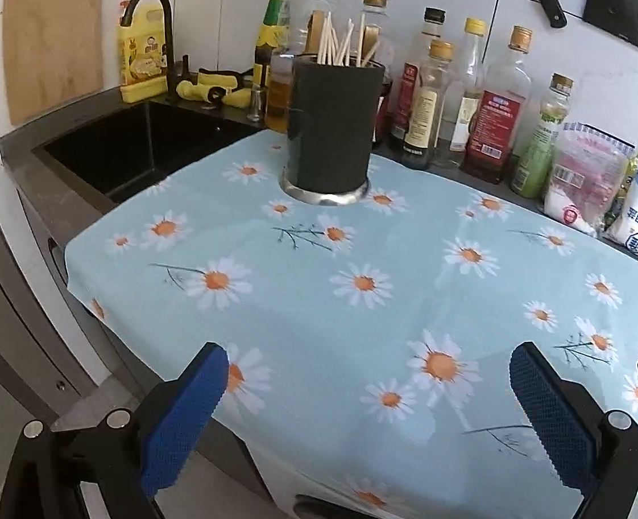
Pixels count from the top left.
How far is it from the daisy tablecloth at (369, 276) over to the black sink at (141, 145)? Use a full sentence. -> The black sink at (141, 145) lies at a distance from the daisy tablecloth at (369, 276) of about 0.731 m.
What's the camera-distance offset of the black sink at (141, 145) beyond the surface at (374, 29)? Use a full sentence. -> With the surface at (374, 29) set to zero depth, the black sink at (141, 145) sits at 0.357 m.
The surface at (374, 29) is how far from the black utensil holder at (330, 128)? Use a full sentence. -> The estimated distance from the surface at (374, 29) to the black utensil holder at (330, 128) is 0.199 m.
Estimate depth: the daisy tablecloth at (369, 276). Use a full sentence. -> The daisy tablecloth at (369, 276) has a depth from the camera of 0.326 m.
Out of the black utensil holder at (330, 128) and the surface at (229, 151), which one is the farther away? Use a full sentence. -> Between the black utensil holder at (330, 128) and the surface at (229, 151), the object deeper in the scene is the surface at (229, 151).
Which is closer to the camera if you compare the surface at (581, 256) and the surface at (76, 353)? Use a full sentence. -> Of the surface at (581, 256) and the surface at (76, 353), the one in front from the camera's view is the surface at (581, 256).
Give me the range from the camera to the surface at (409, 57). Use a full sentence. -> The surface at (409, 57) is at a depth of 0.470 m.
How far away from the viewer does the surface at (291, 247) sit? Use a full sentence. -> Along the camera's viewing axis, the surface at (291, 247) is 0.352 m out.
